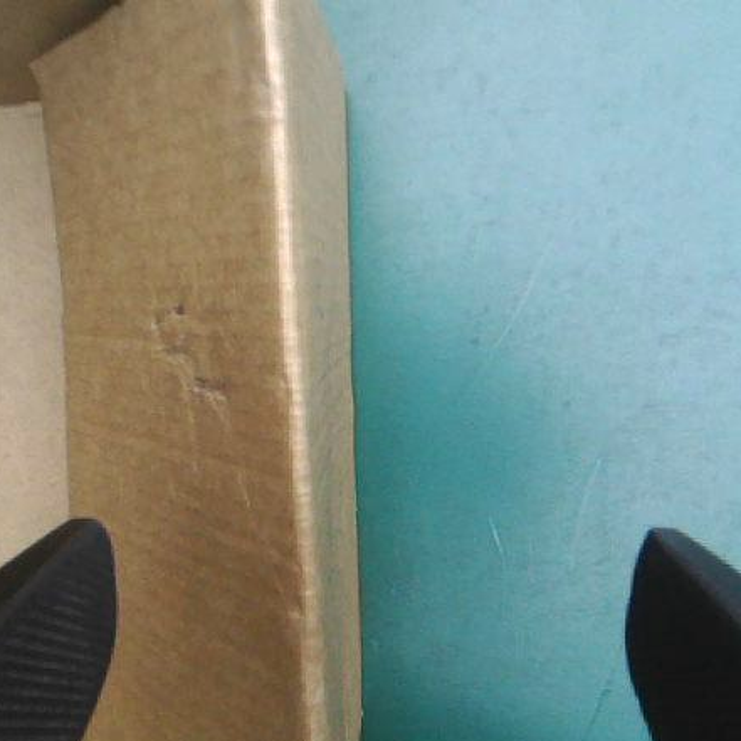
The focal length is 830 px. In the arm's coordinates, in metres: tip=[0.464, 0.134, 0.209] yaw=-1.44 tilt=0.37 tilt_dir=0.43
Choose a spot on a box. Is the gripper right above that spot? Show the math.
Box: pixel (91, 320)
Spot straight below the gripper: (414, 470)
Error right in the image ≈ -0.071 m
Error up in the image ≈ 0.041 m
Image right, in the arm's axes = (cos(yaw), sin(yaw)) = (cos(-1.44), sin(-1.44)) = (0.130, -0.991)
Image up, in the arm's axes = (-sin(yaw), cos(yaw)) = (0.991, 0.130)
Move = error right × image right + error up × image up = -0.071 × (0.130, -0.991) + 0.041 × (0.991, 0.130) = (0.031, 0.076) m
New position = tip + move = (0.464, 0.134) + (0.031, 0.076) = (0.495, 0.210) m
Length of the move = √(0.031² + 0.076²) = 0.082 m
Lined up (within 0.02 m)? 0.082 ≥ 0.02, so no
